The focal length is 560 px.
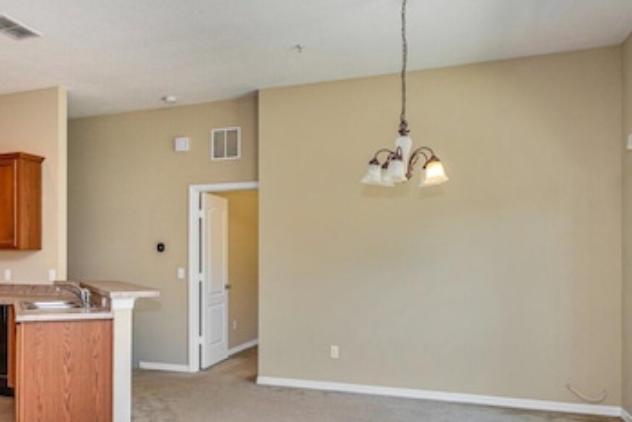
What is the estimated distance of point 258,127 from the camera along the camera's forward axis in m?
5.96

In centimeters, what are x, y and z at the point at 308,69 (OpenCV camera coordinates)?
(-10, -128, 525)

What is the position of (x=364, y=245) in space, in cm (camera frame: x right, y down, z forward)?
(43, 34, 539)

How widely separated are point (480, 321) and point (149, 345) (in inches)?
142

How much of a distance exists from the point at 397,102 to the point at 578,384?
2879mm

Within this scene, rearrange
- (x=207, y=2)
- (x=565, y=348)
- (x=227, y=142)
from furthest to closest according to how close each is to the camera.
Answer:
(x=227, y=142) > (x=565, y=348) > (x=207, y=2)

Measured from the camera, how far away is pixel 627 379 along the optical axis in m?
4.69

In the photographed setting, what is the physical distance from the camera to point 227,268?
277 inches

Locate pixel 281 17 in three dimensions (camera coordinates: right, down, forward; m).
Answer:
(-0.27, -1.38, 4.11)

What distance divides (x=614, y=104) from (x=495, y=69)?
964 mm

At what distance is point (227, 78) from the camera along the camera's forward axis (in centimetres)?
544

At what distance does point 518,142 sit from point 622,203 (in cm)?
93

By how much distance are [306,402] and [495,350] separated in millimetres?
1699

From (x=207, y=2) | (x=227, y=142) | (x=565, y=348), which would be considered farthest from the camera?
(x=227, y=142)

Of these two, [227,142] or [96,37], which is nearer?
[96,37]

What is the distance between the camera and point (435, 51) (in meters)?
4.96

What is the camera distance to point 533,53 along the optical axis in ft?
16.8

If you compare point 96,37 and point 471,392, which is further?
point 471,392

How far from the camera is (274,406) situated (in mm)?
4705

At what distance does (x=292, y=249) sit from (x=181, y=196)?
5.06 ft

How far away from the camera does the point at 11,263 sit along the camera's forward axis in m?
5.43

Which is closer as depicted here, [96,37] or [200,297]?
[96,37]

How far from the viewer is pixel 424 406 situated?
16.0ft
